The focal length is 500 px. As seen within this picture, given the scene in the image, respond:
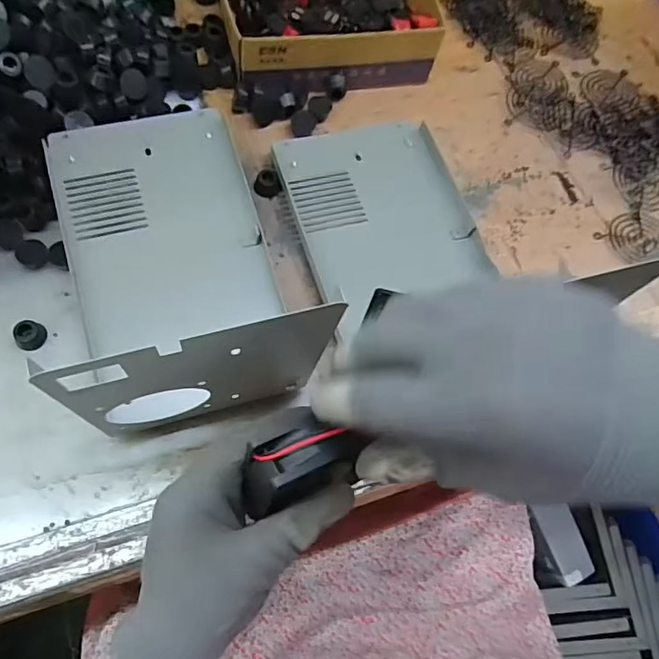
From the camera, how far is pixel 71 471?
348 millimetres

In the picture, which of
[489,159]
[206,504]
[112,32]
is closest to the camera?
[206,504]

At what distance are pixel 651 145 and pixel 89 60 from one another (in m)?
0.553

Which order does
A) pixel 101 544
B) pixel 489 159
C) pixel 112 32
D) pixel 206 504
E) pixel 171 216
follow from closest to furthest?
pixel 206 504
pixel 101 544
pixel 171 216
pixel 112 32
pixel 489 159

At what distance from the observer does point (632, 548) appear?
2.278 ft

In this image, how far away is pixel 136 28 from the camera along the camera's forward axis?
19.98 inches

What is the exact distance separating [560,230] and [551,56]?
8.85 inches

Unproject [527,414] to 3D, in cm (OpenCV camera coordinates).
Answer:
(5.9, 2.7, 15.7)

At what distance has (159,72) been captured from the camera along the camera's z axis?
1.654 ft

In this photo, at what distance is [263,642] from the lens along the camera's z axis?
414 millimetres

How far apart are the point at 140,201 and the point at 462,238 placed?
0.929 feet

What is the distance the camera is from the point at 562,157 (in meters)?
0.562

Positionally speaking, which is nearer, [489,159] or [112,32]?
[112,32]

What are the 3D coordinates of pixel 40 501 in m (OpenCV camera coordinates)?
(-0.212, 0.126, 0.333)

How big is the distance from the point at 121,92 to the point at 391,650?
0.559 meters

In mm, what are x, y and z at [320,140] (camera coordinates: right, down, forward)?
(-12, -177, 513)

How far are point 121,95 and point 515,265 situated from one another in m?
0.395

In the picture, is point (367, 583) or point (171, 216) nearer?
point (171, 216)

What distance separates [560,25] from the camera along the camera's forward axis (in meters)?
0.642

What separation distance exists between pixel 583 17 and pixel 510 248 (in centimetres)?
32.6

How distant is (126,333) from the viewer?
372 mm

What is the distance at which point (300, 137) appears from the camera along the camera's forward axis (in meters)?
0.515
